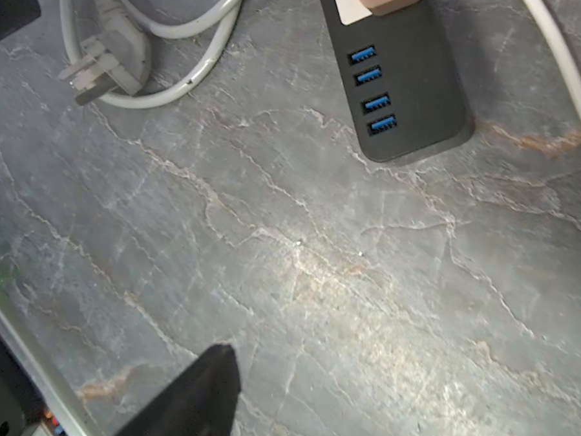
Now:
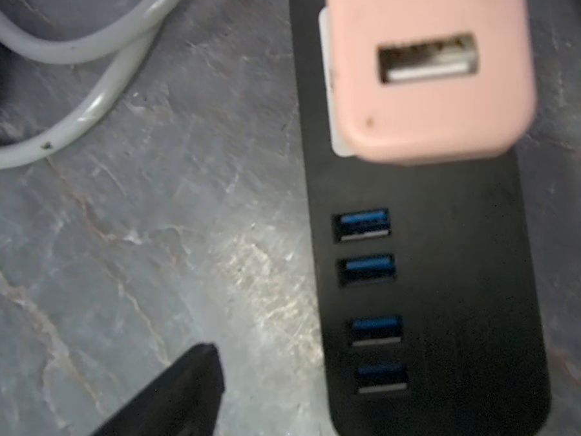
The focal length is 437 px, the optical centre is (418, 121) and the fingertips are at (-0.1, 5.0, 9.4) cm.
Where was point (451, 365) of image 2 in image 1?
[415, 108]
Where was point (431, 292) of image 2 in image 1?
[400, 77]
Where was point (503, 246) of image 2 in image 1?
[430, 45]
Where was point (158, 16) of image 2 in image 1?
out of view
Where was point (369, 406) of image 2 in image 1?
[379, 139]
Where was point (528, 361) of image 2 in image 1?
[452, 89]
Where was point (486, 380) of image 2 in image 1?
[432, 105]
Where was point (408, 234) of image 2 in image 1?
[384, 52]
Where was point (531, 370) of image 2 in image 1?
[454, 93]
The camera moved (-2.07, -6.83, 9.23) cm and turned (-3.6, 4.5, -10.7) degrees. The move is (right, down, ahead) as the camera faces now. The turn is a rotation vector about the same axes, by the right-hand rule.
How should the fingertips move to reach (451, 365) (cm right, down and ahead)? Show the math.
Same point in image 1: (415, 108)
Lens distortion: small
Without the rotation = (415, 108) rotated by (3.6, -4.5, 10.7) degrees = (386, 77)
Parallax in y = 77 − 365 = -288 px
Pixels from centre = 77 − 121 = -44 px
Depth = (focal length × move down − pixels from centre × move ahead) / parallax = (437 × (-6.83) − (-44) × 9.23) / (-288) = (-2984.71 − (-406.12)) / (-288) = -2578.59 / (-288) = 9.0 cm
Right of the camera ≈ 0.7 cm
Down from the camera ≈ 4.7 cm
Offset = (right, down, depth) − fingertips = (0.7, 4.7, 9.0) − (-0.1, 5.0, 9.4) = (0.8, -0.3, -0.4) cm
Is that point where the fingertips would close? yes
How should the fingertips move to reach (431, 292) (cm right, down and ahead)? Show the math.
Same point in image 1: (400, 77)
Lens distortion: small
Without the rotation = (400, 77) rotated by (3.6, -4.5, 10.7) degrees = (377, 43)
Parallax in y = 43 − 292 = -249 px
Pixels from centre = 43 − 121 = -78 px
Depth = (focal length × move down − pixels from centre × move ahead) / parallax = (437 × (-6.83) − (-78) × 9.23) / (-249) = (-2984.71 − (-719.94)) / (-249) = -2264.77 / (-249) = 9.1 cm
Right of the camera ≈ 0.3 cm
Down from the camera ≈ 3.3 cm
Offset = (right, down, depth) − fingertips = (0.3, 3.3, 9.1) − (-0.1, 5.0, 9.4) = (0.4, -1.7, -0.3) cm
Is that point where the fingertips would close? maybe
